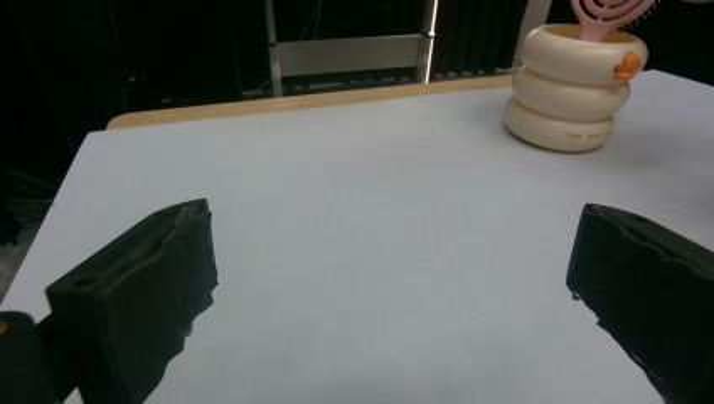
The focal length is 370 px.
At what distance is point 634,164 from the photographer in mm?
337

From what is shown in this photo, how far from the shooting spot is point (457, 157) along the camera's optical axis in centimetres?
33.8

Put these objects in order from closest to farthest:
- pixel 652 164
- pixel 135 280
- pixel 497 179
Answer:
pixel 135 280 < pixel 497 179 < pixel 652 164

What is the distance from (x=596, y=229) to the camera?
0.08 meters

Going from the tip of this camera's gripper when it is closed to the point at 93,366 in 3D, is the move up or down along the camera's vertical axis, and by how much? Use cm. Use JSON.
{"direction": "down", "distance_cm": 1.8}

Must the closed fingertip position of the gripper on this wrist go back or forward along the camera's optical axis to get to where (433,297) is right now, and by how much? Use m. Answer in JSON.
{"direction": "forward", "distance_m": 0.094}

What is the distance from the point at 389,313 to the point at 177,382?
10.7cm

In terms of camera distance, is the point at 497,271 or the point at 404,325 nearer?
the point at 404,325

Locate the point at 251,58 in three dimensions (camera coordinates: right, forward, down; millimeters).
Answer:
(-473, 1637, -650)

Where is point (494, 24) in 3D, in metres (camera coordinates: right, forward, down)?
(0.834, 2.214, -1.087)

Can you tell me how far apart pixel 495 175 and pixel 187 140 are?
28.7cm

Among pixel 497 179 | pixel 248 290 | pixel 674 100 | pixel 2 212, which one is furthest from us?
pixel 2 212

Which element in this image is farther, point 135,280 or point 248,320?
point 248,320

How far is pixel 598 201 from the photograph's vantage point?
28.7cm

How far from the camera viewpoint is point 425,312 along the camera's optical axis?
0.652ft

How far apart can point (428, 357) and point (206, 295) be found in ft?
0.43

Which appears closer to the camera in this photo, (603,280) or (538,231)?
(603,280)

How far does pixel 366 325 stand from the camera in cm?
19.1

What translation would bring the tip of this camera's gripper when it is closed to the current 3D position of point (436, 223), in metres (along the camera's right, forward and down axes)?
(0.047, 0.147, 0.007)

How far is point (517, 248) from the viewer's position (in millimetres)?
241

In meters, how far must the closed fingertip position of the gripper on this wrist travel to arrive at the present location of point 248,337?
0.11

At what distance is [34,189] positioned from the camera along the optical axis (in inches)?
43.70

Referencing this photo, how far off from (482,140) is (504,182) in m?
0.08

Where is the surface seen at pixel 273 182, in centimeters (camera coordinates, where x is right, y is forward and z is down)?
(-6.8, 29.6, -1.6)

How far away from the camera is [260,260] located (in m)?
0.23

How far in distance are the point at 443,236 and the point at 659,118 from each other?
0.37 meters
